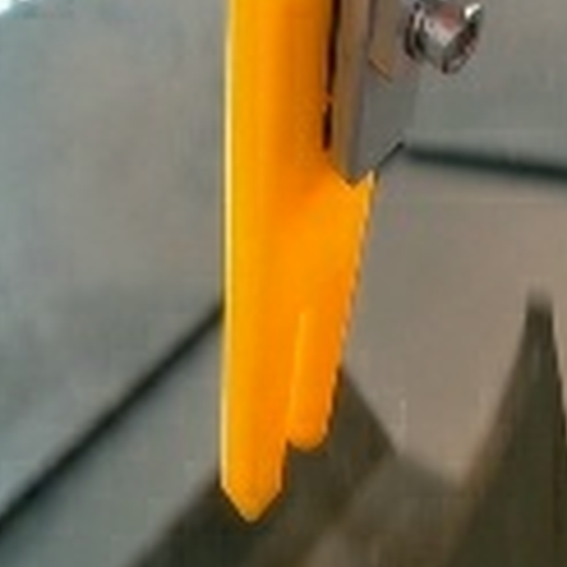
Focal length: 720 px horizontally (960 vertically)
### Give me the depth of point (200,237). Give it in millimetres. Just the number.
418

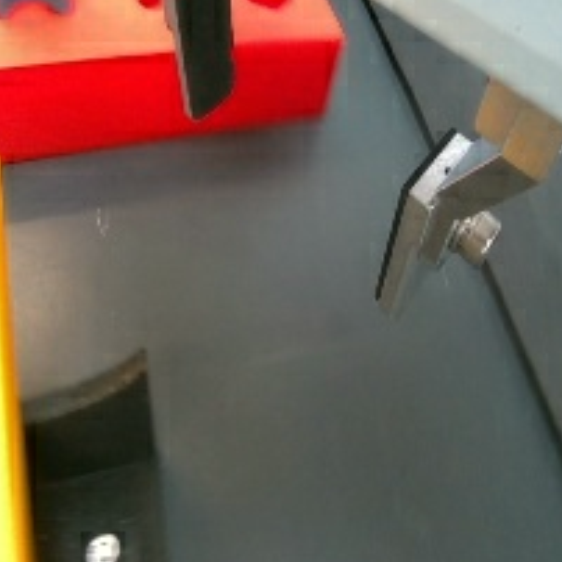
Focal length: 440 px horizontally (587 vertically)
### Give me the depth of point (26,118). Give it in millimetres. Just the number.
231

